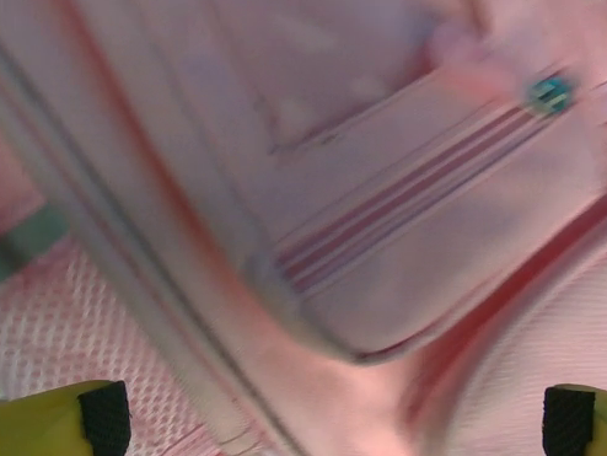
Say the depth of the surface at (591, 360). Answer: It's 14.8 cm away.
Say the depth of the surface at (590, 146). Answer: It's 13.8 cm away.
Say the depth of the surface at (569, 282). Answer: It's 13.8 cm away.
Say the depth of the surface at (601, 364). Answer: It's 14.9 cm away.
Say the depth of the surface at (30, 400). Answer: It's 8.4 cm away.
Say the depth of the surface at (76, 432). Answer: It's 7.9 cm away.
